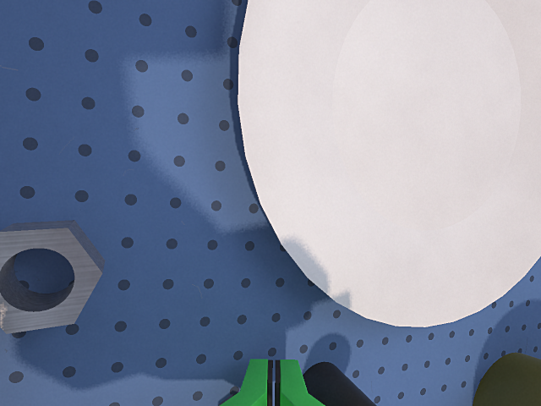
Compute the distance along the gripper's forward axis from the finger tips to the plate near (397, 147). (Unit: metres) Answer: Approximately 0.024 metres
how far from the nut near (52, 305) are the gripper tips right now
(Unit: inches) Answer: Approximately 3.7 inches
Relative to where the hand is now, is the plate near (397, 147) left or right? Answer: Right
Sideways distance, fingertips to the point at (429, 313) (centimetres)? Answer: 8.0 centimetres right
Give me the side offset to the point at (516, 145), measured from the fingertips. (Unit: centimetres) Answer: 14.2 centimetres right
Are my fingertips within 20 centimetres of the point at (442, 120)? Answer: Yes
